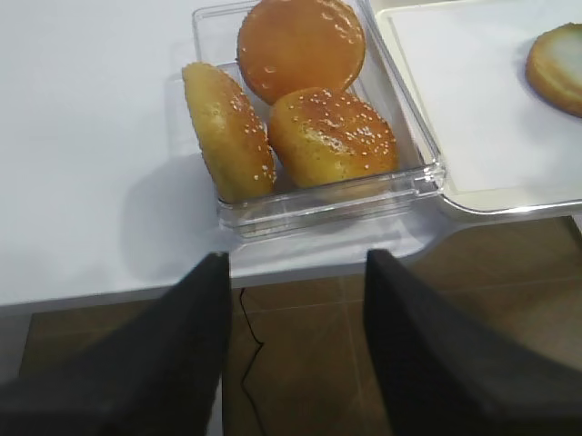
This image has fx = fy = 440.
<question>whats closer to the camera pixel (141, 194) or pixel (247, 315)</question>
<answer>Pixel (141, 194).</answer>
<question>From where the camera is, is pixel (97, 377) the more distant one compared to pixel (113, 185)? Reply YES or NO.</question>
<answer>NO.</answer>
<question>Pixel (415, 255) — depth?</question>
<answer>Around 27.7 cm.</answer>
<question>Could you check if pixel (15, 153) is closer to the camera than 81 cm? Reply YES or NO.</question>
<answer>YES.</answer>
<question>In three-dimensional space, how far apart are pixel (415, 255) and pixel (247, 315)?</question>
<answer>Around 84.4 cm.</answer>
